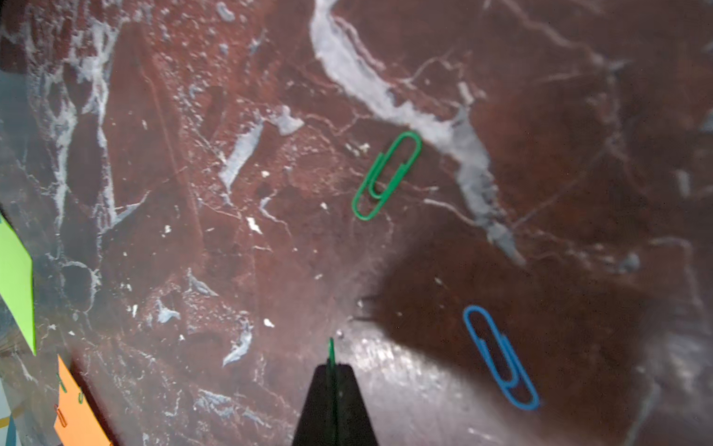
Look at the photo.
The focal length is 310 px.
[request] As seen in the photo, which lies farther from the camera: point (x=619, y=332) or point (x=327, y=148)?
A) point (x=327, y=148)
B) point (x=619, y=332)
[reply] A) point (x=327, y=148)
[request] Estimate the distance between the camera and the loose green paperclip seen at (x=386, y=178).
A) 6.9 inches
B) 3.8 inches
[reply] B) 3.8 inches
[request] is the camera less than 10 inches away from point (x=335, y=202)
A) No
B) Yes
[reply] B) Yes
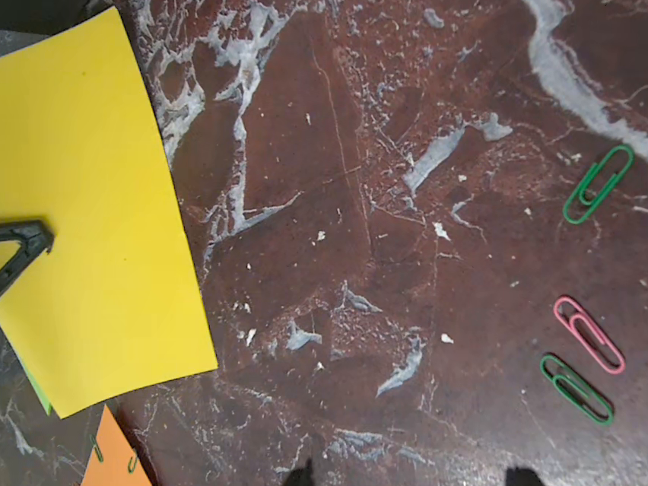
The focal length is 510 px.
[request] As seen in the photo, which lies farther from the camera: point (x=337, y=79) or the yellow sheet seen at (x=61, y=196)?
A) point (x=337, y=79)
B) the yellow sheet seen at (x=61, y=196)
[reply] B) the yellow sheet seen at (x=61, y=196)
[request] Estimate the distance between the camera and point (x=563, y=419).
A) 4.1 inches
B) 6.8 inches
[reply] B) 6.8 inches
[request] is the camera less than 6 inches away from point (x=443, y=324)
A) Yes
B) No
[reply] B) No
